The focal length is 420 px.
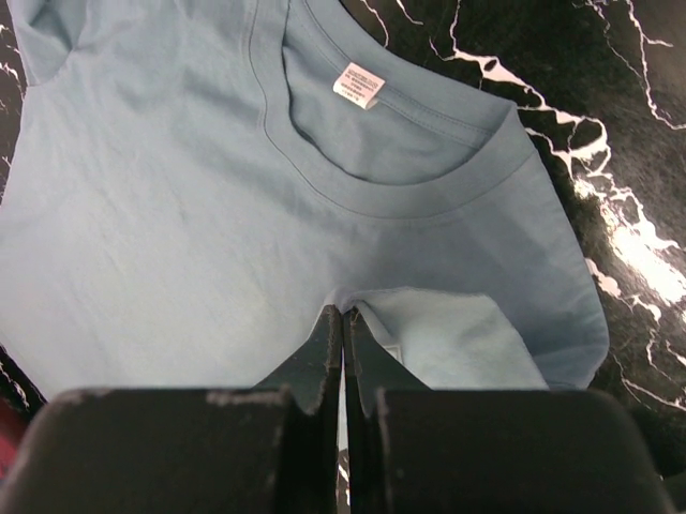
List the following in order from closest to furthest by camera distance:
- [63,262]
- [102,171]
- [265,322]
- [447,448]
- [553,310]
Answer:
[447,448], [553,310], [265,322], [102,171], [63,262]

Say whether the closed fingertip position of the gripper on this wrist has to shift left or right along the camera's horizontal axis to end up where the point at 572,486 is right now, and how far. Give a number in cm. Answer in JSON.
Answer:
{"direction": "right", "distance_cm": 1.8}

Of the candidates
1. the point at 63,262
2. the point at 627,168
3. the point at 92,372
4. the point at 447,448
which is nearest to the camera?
the point at 447,448

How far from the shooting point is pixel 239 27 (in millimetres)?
280

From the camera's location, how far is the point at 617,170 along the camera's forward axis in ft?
0.706

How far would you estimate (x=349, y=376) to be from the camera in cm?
8.7

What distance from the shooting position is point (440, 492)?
2.9 cm

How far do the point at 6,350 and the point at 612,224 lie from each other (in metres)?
0.748

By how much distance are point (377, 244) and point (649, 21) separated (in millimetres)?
181

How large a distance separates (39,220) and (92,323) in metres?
0.128

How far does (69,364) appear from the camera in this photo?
1.741 feet

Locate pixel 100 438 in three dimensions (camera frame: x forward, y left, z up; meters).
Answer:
(0.032, 0.019, -0.014)

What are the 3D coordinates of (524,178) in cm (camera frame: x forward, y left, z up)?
(23.4, -9.9, 4.7)

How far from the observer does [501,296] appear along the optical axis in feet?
0.859

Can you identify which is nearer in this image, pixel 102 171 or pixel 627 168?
pixel 627 168

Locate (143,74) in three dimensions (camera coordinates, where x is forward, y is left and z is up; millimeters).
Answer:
(328, 161, 148)

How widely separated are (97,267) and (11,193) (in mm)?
140

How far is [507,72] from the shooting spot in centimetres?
22.2

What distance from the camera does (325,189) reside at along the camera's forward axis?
0.290 m

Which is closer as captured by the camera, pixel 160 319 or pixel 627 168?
pixel 627 168

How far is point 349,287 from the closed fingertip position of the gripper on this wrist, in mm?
158

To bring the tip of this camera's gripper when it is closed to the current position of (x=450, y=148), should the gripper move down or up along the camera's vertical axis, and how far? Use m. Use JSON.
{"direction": "up", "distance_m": 0.086}

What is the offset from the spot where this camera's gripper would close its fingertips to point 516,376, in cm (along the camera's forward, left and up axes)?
(8.9, -9.8, -4.6)

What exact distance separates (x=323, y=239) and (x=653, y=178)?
0.650 ft

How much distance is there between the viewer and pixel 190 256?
1.215 feet

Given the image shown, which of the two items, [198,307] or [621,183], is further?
[198,307]

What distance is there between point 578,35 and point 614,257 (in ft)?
0.382
